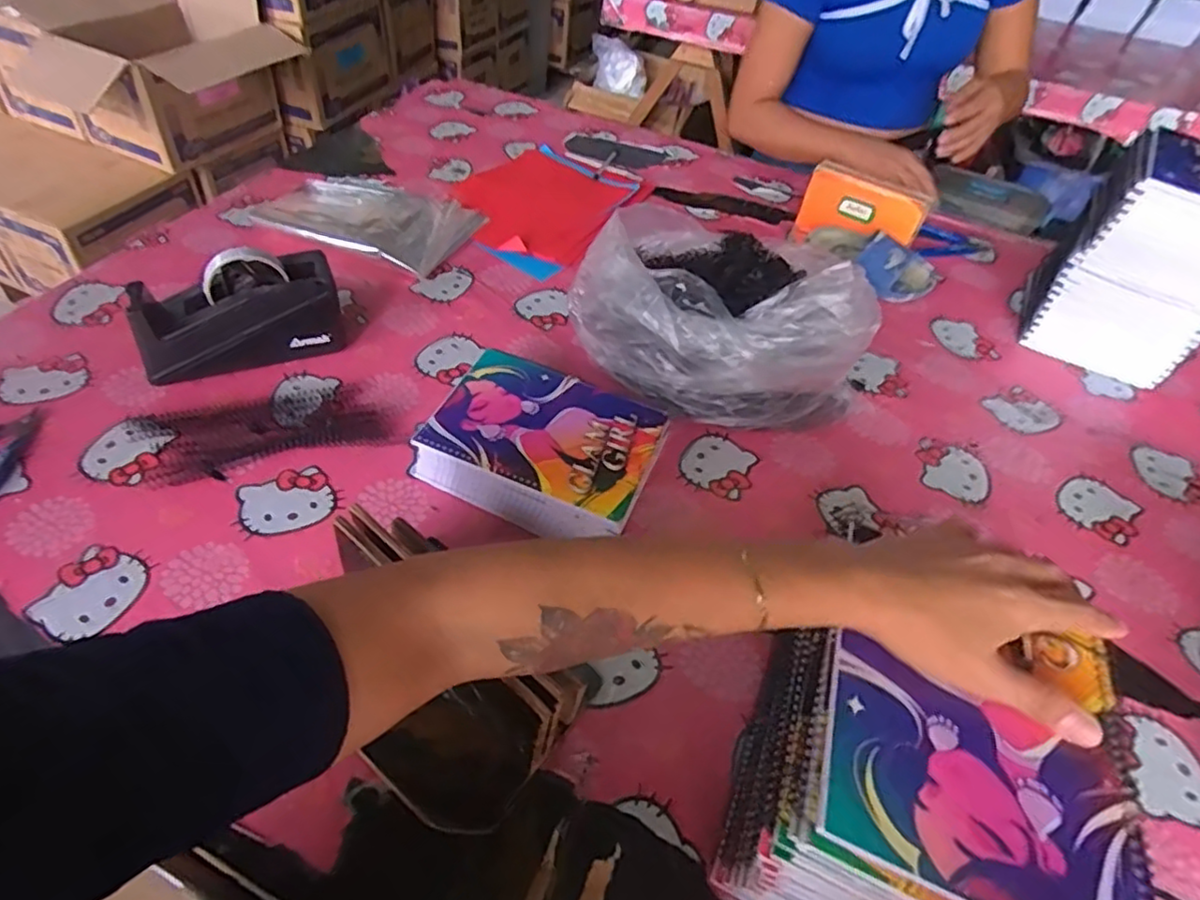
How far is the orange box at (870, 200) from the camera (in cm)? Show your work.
Edge pixels: (802, 196), (915, 237)
Actual size ≈ 17.7 cm
Size in pixels = √((915 − 802)² + (237 − 196)²) = 120 px
Focal length ≈ 670 px
Distance = focal length × actual size / size in pixels = 670 × 17.7 / 120 = 98.8 cm
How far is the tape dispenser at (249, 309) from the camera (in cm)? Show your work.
Edge pixels: (130, 330), (337, 287)
Actual size ≈ 22.1 cm
Size in pixels = √((337 − 130)² + (330 − 287)²) = 211 px
Distance = focal length × actual size / size in pixels = 670 × 22.1 / 211 = 70.2 cm
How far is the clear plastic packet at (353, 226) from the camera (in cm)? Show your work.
Edge pixels: (248, 210), (486, 220)
Actual size ≈ 33.2 cm
Size in pixels = √((486 − 248)² + (220 − 210)²) = 238 px
Distance = focal length × actual size / size in pixels = 670 × 33.2 / 238 = 93.5 cm
